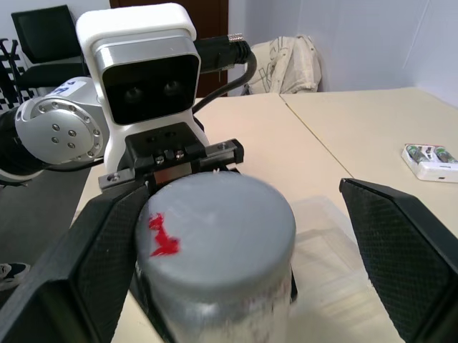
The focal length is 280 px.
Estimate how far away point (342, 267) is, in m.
0.28
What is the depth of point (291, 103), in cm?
62.4
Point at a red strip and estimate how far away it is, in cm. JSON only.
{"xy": [167, 244], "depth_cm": 7.6}
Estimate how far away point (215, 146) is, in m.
0.15
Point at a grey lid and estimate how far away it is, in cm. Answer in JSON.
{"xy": [232, 224], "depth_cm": 7.9}
